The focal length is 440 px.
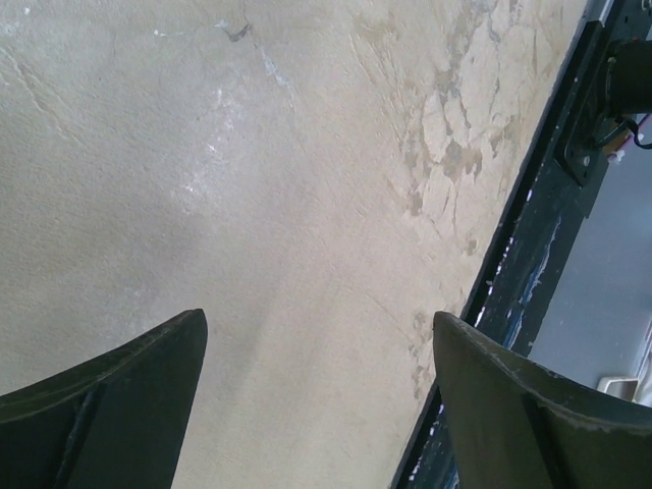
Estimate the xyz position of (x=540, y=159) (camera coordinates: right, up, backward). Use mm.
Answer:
(188, 74, -378)

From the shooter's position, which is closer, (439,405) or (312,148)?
(312,148)

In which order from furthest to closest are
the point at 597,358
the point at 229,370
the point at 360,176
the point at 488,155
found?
the point at 597,358, the point at 488,155, the point at 360,176, the point at 229,370

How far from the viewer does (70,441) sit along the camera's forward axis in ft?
0.243

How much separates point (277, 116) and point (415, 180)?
11.0 centimetres

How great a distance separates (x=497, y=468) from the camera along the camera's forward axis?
87 millimetres

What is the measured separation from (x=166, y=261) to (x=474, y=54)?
0.783ft

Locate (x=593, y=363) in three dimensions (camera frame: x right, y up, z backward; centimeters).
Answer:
(35.3, -15.7, -56.4)

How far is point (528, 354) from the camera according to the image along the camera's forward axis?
1.414ft

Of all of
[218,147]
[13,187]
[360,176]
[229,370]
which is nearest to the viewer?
[13,187]

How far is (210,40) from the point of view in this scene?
18.5cm

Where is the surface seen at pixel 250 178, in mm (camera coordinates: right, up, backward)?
(-36, 31, -210)

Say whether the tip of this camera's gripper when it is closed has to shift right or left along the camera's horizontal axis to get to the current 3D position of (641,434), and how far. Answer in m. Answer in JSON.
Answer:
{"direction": "right", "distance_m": 0.036}

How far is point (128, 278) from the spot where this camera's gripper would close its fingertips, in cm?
8.8

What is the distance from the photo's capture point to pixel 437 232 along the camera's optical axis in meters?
0.309

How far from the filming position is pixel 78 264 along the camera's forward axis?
0.172m

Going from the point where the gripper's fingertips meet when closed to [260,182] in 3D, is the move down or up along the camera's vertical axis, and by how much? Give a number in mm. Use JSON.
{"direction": "up", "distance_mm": 55}

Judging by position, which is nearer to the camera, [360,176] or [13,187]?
[13,187]

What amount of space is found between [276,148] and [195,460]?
16.3 cm

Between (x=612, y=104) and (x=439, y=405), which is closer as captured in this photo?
(x=439, y=405)

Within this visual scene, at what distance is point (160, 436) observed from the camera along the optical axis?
0.110m

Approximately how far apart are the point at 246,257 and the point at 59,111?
97 mm

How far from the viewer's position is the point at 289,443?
0.867 feet

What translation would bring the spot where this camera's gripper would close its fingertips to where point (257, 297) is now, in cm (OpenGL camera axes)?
(-3.3, -0.2, -7.9)

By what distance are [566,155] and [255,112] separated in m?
0.305

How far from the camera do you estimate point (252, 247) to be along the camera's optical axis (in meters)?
0.219

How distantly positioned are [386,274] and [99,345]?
0.169 metres
